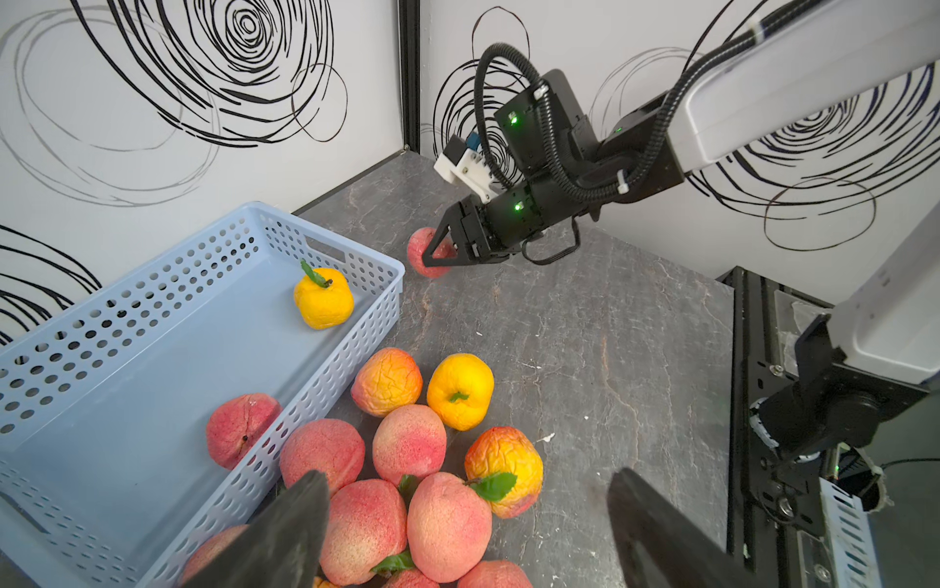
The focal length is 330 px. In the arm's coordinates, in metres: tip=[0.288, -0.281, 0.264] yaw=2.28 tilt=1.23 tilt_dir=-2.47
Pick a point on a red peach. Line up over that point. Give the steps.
Red peach: pixel (239, 421)
Where the gripper would land: (440, 573)
Offset right in the picture ≈ -0.186 m
Offset up in the picture ≈ 0.101 m
Picture right, in the arm's axes = (cos(yaw), sin(yaw)) = (cos(2.28), sin(2.28)) = (-0.651, 0.759)
Picture up, in the arm's axes = (-sin(yaw), cos(yaw)) = (-0.759, -0.651)
Move = offset right × picture right + offset up × picture up = -0.186 × (-0.651, 0.759) + 0.101 × (-0.759, -0.651) = (0.044, -0.207) m
New position = tip + move = (0.288, -0.281) + (0.044, -0.207) = (0.332, -0.488) m
Distance to move = √(0.044² + (-0.207)²) = 0.212 m
Lined up before the move (within 0.02 m)? 0.212 ≥ 0.02, so no
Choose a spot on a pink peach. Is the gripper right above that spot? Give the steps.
Pink peach: pixel (324, 446)
Where the gripper would land: (440, 573)
Offset right in the picture ≈ -0.103 m
Offset up in the picture ≈ 0.079 m
Picture right, in the arm's axes = (cos(yaw), sin(yaw)) = (cos(2.28), sin(2.28)) = (-0.651, 0.759)
Picture up, in the arm's axes = (-sin(yaw), cos(yaw)) = (-0.759, -0.651)
Move = offset right × picture right + offset up × picture up = -0.103 × (-0.651, 0.759) + 0.079 × (-0.759, -0.651) = (0.007, -0.130) m
New position = tip + move = (0.288, -0.281) + (0.007, -0.130) = (0.295, -0.411) m
Distance to move = √(0.007² + (-0.130)²) = 0.130 m
Lined up (within 0.02 m)? 0.130 ≥ 0.02, so no
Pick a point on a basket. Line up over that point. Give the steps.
Basket: pixel (115, 493)
Where the gripper would land: (440, 573)
Offset right in the picture ≈ -0.296 m
Offset up in the picture ≈ 0.058 m
Picture right, in the arm's axes = (cos(yaw), sin(yaw)) = (cos(2.28), sin(2.28)) = (-0.651, 0.759)
Picture up, in the arm's axes = (-sin(yaw), cos(yaw)) = (-0.759, -0.651)
Move = offset right × picture right + offset up × picture up = -0.296 × (-0.651, 0.759) + 0.058 × (-0.759, -0.651) = (0.149, -0.262) m
New position = tip + move = (0.288, -0.281) + (0.149, -0.262) = (0.437, -0.543) m
Distance to move = √(0.149² + (-0.262)²) = 0.301 m
Lined up before the move (within 0.02 m)? 0.301 ≥ 0.02, so no
